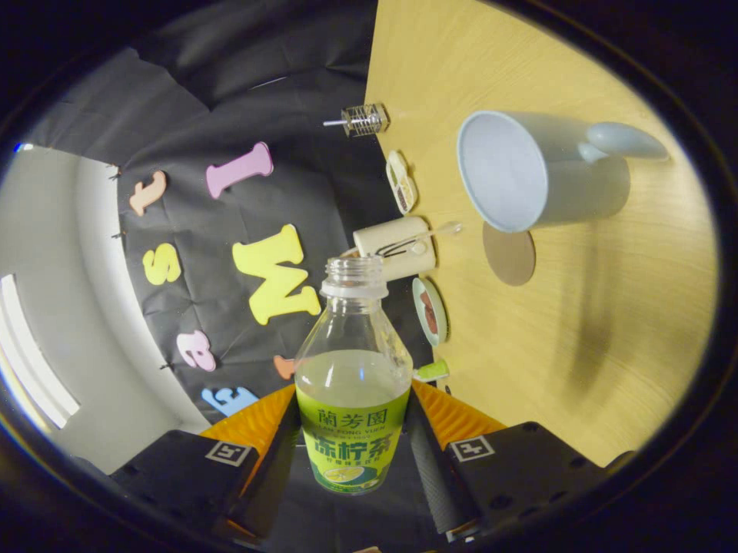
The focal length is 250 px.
camera-to-pixel column 549, row 270 distance (centimetres)	21.6
wooden table visible	Yes
which farther the open bottle vs pixel column 259, row 384	pixel column 259, row 384
